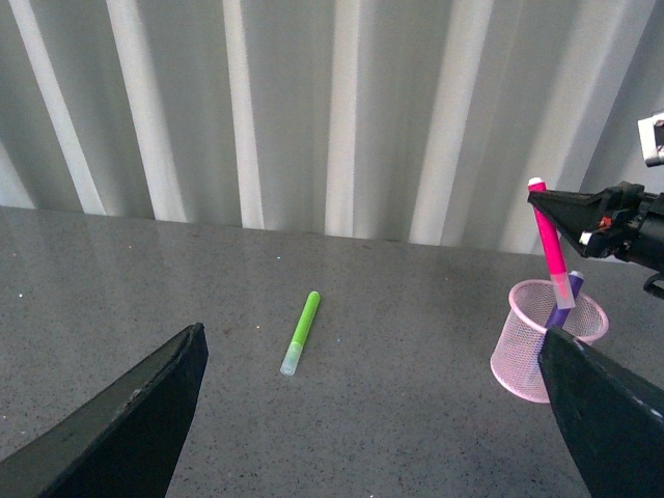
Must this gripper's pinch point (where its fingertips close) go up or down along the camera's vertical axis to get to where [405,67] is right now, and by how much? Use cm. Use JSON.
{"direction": "up", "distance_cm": 27.9}

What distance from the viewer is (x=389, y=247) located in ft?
2.228

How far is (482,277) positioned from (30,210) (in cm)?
78.8

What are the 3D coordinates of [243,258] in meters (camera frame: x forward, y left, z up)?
(0.630, 0.135, -0.006)

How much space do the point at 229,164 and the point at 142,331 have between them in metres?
0.316

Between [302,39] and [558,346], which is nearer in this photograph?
[558,346]

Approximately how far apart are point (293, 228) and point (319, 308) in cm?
23.2

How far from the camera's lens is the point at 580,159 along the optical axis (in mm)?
593

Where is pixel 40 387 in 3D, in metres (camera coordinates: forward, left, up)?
(0.414, 0.293, -0.133)

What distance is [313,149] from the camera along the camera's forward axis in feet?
2.136

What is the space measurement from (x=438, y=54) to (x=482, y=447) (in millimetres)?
478

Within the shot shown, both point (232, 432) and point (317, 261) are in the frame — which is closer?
point (232, 432)

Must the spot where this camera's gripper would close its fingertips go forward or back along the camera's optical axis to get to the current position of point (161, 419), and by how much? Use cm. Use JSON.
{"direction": "back", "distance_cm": 2.3}

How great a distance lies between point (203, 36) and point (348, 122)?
237 millimetres

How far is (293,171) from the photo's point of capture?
0.673m

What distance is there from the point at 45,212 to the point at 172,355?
0.817 meters

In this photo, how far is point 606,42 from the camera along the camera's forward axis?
497mm

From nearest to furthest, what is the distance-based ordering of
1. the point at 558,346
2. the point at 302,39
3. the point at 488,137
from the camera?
the point at 558,346 < the point at 302,39 < the point at 488,137

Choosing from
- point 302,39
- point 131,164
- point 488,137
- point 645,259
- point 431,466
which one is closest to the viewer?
point 645,259

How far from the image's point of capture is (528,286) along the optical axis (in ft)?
1.432

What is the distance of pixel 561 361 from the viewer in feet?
0.299

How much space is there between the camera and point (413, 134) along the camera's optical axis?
24.52 inches

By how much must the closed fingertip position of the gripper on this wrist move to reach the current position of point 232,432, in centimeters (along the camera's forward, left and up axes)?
(27.8, 10.0, -14.2)

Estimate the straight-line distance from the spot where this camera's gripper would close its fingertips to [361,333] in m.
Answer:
0.406

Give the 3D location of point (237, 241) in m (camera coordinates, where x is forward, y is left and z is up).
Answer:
(0.675, 0.154, 0.023)

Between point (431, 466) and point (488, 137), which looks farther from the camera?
point (488, 137)

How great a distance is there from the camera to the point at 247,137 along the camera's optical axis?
0.608 metres
